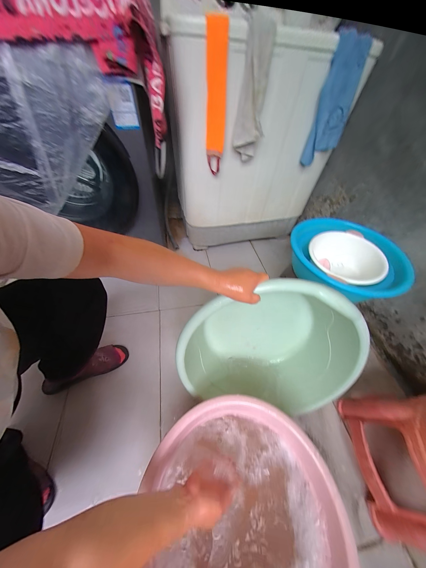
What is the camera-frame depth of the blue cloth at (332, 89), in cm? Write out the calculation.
Edges: (352, 28), (308, 166)
Real size across the view ≈ 49.7 cm
Size in the image = sqrt((352 - 308)^2 + (166 - 28)^2) = 145 px
Focal length ≈ 180 px
Distance = focal length * real size / size in the image = 180 * 49.7 / 145 = 61.7 cm
